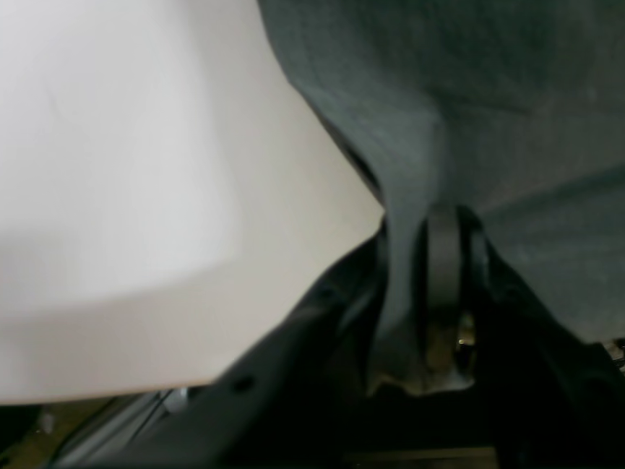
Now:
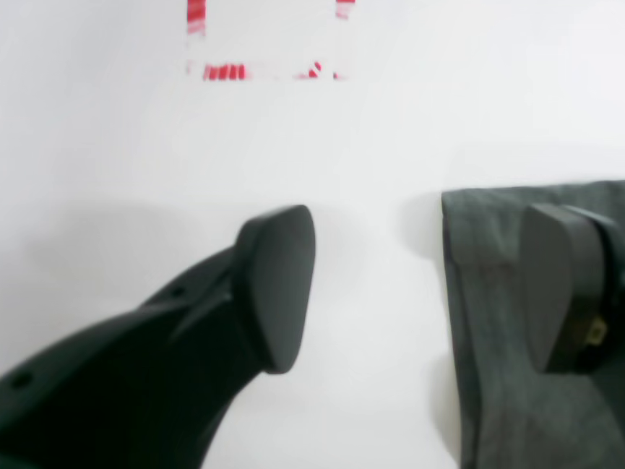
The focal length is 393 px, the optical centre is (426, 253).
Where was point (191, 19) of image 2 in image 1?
out of view
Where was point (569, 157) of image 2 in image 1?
out of view
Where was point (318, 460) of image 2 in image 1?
out of view
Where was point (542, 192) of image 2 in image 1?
out of view
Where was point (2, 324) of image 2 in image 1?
out of view
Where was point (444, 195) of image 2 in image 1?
out of view
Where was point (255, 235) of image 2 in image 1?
on the gripper
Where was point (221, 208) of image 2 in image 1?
out of view
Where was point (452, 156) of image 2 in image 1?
out of view
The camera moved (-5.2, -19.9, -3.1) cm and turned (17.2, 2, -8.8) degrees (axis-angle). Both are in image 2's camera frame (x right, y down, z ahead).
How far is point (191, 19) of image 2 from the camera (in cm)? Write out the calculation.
Same point in image 1: out of view, so can't triangulate
Estimated depth ≈ 19.2 cm
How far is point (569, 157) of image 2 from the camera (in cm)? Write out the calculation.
Same point in image 1: out of view, so can't triangulate
Estimated depth ≈ 16.7 cm
